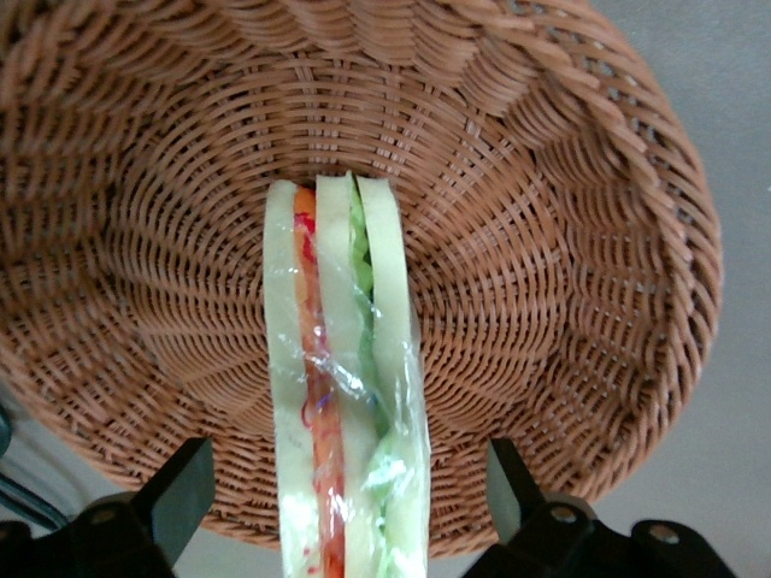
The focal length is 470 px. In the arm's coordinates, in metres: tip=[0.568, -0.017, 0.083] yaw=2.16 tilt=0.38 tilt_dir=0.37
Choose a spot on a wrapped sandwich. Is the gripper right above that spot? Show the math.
Wrapped sandwich: at (347, 399)
Where the gripper would land: (354, 444)
Error right in the image ≈ -0.002 m
Error up in the image ≈ 0.021 m
Image right, in the arm's axes = (cos(yaw), sin(yaw)) = (cos(2.16), sin(2.16)) = (-0.556, 0.831)
Image up, in the arm's axes = (-sin(yaw), cos(yaw)) = (-0.831, -0.556)
Move = error right · image right + error up · image up = -0.002 · (-0.556, 0.831) + 0.021 · (-0.831, -0.556) = (-0.016, -0.013) m
Target = tip + move = (0.568, -0.017) + (-0.016, -0.013) = (0.552, -0.030) m
Length of the move = √((-0.016)² + (-0.013)²) = 0.021 m
Lined up (within 0.02 m)? 0.021 ≥ 0.02, so no
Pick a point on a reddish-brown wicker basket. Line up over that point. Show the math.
Reddish-brown wicker basket: at (542, 241)
Where the gripper would land: (354, 444)
Error right in the image ≈ 0.072 m
Error up in the image ≈ 0.047 m
Image right, in the arm's axes = (cos(yaw), sin(yaw)) = (cos(2.16), sin(2.16)) = (-0.556, 0.831)
Image up, in the arm's axes = (-sin(yaw), cos(yaw)) = (-0.831, -0.556)
Move = error right · image right + error up · image up = 0.072 · (-0.556, 0.831) + 0.047 · (-0.831, -0.556) = (-0.079, 0.034) m
Target = tip + move = (0.568, -0.017) + (-0.079, 0.034) = (0.489, 0.017) m
Length of the move = √((-0.079)² + 0.034²) = 0.086 m
Lined up before the move (within 0.02 m)? 0.086 ≥ 0.02, so no
